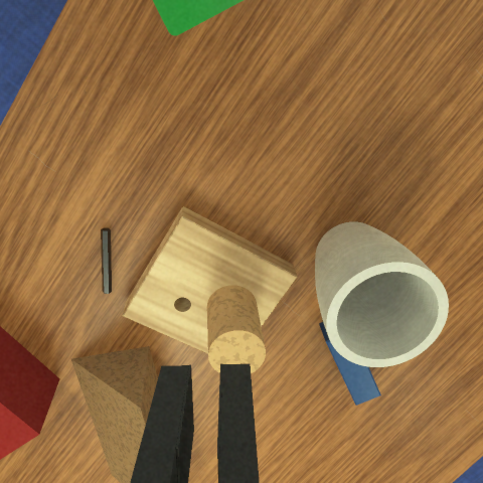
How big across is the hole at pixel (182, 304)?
0.9 cm
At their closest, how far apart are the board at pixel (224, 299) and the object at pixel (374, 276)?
0.9 cm
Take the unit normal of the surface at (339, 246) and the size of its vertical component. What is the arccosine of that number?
82 deg
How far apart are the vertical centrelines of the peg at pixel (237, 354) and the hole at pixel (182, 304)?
2.6 cm
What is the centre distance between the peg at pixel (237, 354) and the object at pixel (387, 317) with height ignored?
6.9 cm
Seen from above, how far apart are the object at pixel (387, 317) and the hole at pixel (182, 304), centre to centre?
9.3 cm
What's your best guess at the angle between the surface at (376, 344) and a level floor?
88 deg
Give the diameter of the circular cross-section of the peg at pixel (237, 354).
2.6 cm
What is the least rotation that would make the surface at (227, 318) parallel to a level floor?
90 deg
